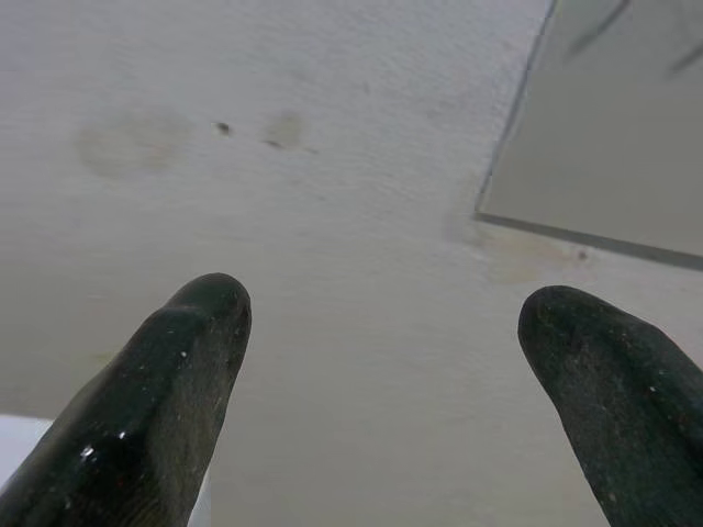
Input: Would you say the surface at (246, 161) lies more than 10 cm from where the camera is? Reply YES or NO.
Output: YES
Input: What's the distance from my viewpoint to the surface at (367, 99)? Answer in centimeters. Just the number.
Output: 26.3
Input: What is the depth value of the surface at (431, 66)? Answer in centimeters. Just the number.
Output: 25.5
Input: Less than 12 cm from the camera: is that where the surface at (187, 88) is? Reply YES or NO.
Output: NO
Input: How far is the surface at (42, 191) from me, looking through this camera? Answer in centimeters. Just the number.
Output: 28.6
